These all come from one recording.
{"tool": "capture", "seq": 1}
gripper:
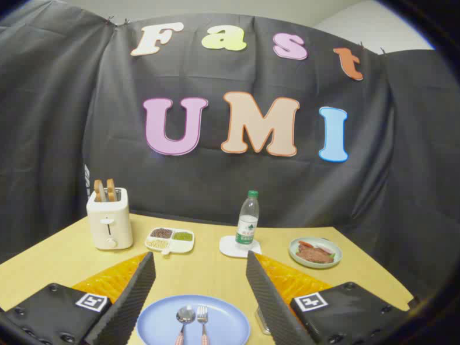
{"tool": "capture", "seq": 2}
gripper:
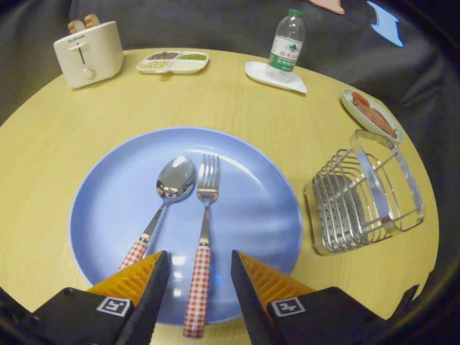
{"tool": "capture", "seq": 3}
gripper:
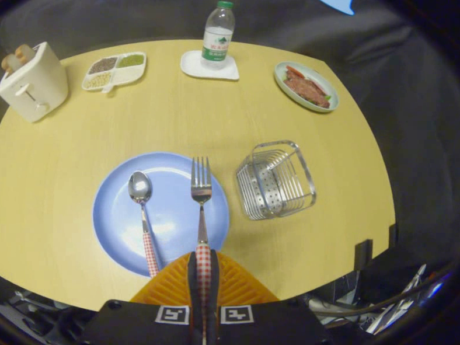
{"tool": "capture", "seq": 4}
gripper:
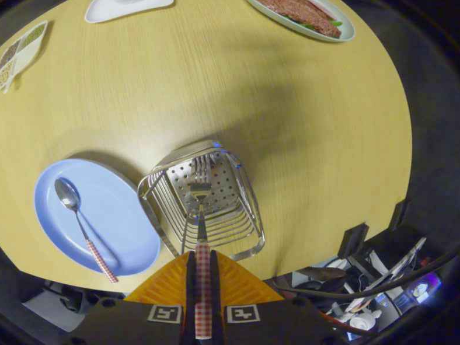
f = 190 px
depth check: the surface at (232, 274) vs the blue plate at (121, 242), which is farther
the blue plate at (121, 242)
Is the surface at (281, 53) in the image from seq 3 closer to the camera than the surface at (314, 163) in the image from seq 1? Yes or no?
yes
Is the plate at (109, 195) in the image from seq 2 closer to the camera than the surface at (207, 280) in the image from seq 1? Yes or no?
yes
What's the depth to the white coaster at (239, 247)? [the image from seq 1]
23.4 inches
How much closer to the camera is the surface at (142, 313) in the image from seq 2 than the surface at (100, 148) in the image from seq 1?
28.1 inches
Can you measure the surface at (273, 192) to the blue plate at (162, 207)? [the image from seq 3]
7.4 inches
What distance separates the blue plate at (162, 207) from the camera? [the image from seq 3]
10.8 inches
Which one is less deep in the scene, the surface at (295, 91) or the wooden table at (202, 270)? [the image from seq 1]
the wooden table at (202, 270)
